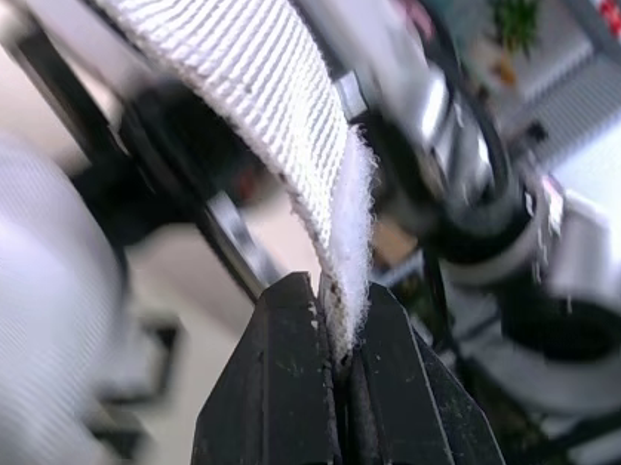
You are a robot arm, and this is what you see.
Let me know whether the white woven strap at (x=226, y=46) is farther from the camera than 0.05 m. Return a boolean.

true

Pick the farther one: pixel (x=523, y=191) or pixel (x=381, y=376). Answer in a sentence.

Depth comparison of pixel (x=523, y=191) and pixel (x=381, y=376): the farther is pixel (x=523, y=191).

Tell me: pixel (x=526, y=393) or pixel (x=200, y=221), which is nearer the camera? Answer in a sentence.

Measured from the camera, the closer of pixel (x=526, y=393) and pixel (x=200, y=221) is pixel (x=200, y=221).

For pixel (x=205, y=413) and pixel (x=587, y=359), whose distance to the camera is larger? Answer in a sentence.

Of pixel (x=205, y=413) and pixel (x=587, y=359), the more distant from the viewpoint is pixel (x=587, y=359).

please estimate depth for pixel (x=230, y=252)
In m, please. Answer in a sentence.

The distance between the camera and pixel (x=230, y=252) comes out to 0.179 m.

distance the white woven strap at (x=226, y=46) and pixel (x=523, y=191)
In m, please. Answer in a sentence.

As the crow flies, the white woven strap at (x=226, y=46) to pixel (x=523, y=191) is 0.230 m.

